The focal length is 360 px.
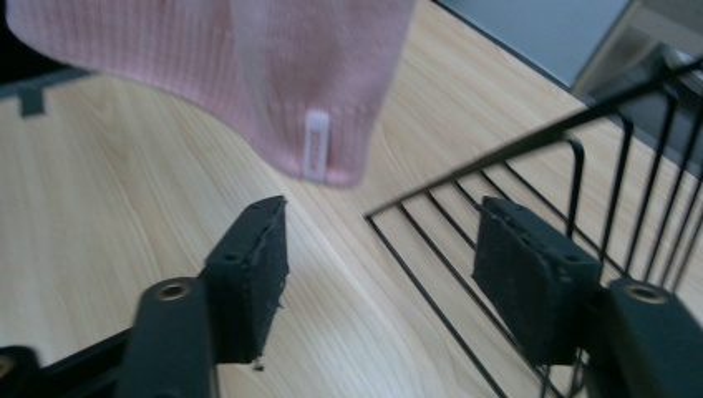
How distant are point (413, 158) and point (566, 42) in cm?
127.5

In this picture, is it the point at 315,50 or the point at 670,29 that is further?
the point at 670,29

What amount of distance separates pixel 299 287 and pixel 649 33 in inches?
54.82

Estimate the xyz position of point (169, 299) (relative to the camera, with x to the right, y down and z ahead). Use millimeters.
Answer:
(-32, 18, 63)

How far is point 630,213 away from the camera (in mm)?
339

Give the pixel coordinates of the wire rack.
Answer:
(531,181)

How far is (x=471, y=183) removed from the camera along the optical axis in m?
0.34

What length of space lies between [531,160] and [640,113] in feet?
4.60

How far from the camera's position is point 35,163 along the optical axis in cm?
32.1

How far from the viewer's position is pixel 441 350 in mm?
254

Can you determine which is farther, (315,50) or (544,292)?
(315,50)

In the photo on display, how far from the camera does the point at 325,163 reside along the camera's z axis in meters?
0.15

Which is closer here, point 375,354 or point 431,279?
point 375,354

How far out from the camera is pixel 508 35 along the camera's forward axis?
1.45 meters

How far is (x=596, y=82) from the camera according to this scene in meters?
1.38

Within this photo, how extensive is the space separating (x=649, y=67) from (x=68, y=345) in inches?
82.47

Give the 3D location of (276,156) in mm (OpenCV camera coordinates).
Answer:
(-31, -18, 152)

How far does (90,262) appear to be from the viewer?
27.1cm
